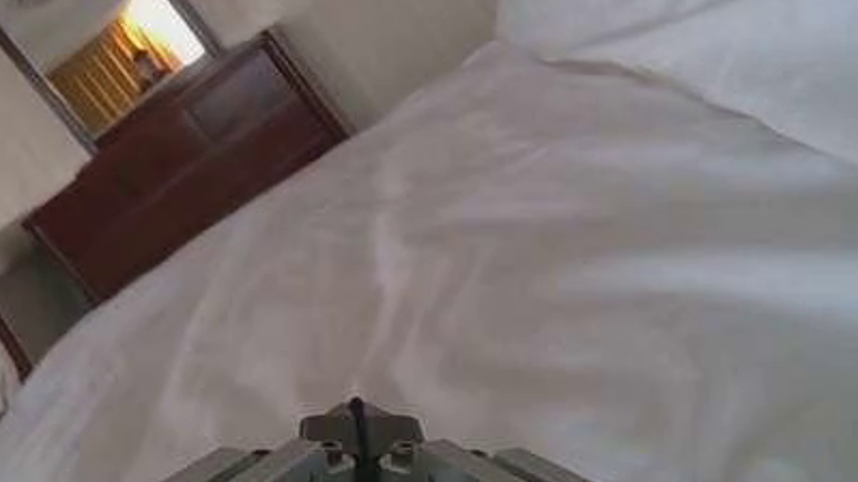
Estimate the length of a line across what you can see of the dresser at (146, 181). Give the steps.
Physical span ≈ 117.3 cm
Opposite edges: (48, 248), (306, 75)
Span in the image = √((306 − 48)² + (248 − 75)²) = 311 px
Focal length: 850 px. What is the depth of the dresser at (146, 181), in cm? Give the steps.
Depth = focal length × physical span / span in the image = 850 × 117.3 / 311 = 320.6 cm
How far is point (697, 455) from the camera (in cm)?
32.1
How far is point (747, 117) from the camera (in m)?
0.54
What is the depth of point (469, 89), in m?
1.18
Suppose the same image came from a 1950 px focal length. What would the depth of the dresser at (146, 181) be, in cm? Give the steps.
Depth = focal length × physical span / span in the image = 1950 × 117.3 / 311 = 735.5 cm
